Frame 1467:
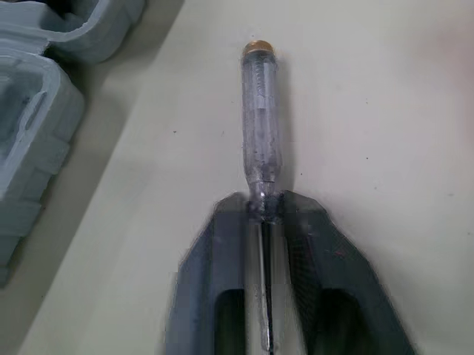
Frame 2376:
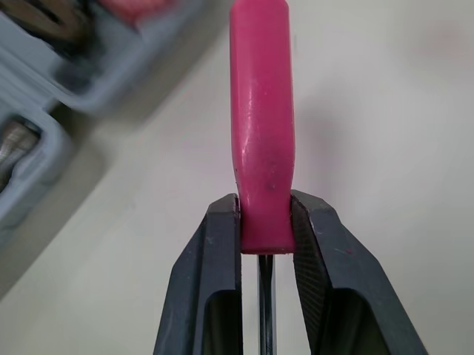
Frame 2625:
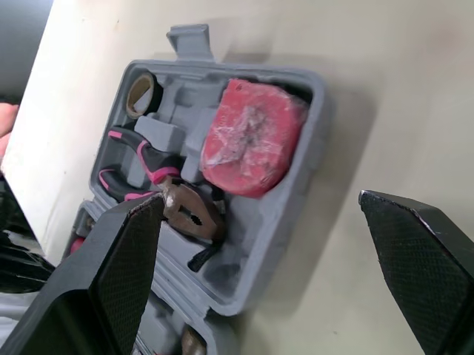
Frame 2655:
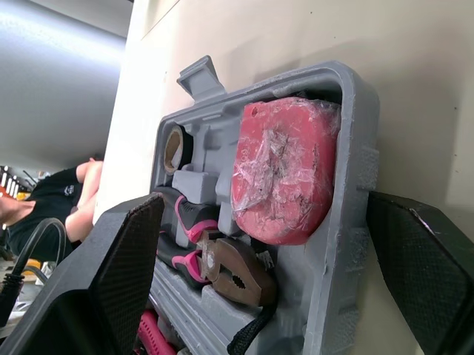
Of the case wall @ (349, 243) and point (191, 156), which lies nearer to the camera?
the case wall @ (349, 243)
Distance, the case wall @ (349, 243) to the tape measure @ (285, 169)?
3.1 cm
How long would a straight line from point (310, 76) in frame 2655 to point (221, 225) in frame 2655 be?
8.6 cm
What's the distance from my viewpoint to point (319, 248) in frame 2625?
12.2 cm
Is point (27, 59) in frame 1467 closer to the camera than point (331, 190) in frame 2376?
yep
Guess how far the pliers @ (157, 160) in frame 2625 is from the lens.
19.1 cm
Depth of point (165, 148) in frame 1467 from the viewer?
11.5 cm
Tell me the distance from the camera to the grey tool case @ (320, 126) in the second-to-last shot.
12.5 cm
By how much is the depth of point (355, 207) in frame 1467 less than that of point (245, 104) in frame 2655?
4.7 cm
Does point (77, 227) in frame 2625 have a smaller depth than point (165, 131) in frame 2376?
nope
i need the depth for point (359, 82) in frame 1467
10.9 cm
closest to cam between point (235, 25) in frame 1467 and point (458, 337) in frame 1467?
point (458, 337) in frame 1467
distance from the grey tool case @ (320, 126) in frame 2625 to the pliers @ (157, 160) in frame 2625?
11.1 cm
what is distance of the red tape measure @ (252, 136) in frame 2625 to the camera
13.5 cm
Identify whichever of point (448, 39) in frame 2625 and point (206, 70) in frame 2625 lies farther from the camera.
point (206, 70) in frame 2625
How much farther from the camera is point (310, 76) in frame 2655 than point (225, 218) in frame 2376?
2.6 cm
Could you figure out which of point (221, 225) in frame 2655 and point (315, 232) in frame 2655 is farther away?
point (221, 225) in frame 2655
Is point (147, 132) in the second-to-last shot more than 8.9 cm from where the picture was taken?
yep
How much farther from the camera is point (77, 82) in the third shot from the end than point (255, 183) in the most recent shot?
3.9 cm
